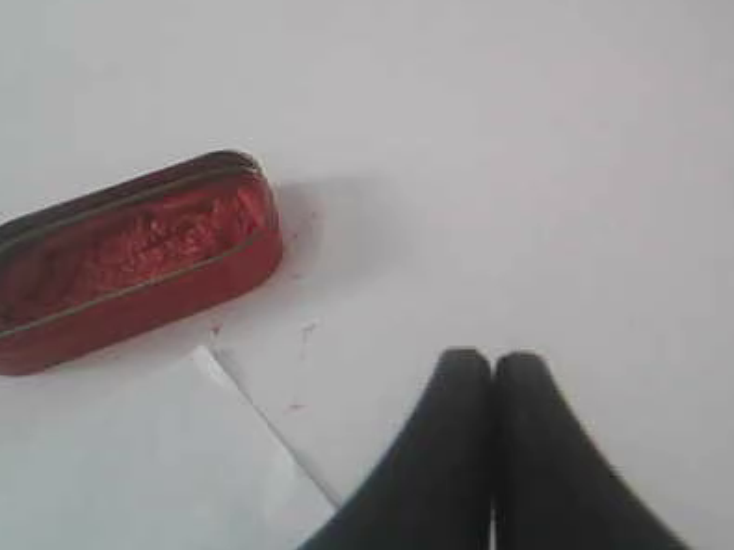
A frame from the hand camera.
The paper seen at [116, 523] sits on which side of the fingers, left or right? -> I'm going with left.
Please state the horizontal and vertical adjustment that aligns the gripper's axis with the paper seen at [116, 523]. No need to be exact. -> Move 12 centimetres left and 15 centimetres down.
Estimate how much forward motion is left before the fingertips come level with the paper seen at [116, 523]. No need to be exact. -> About 15 centimetres.
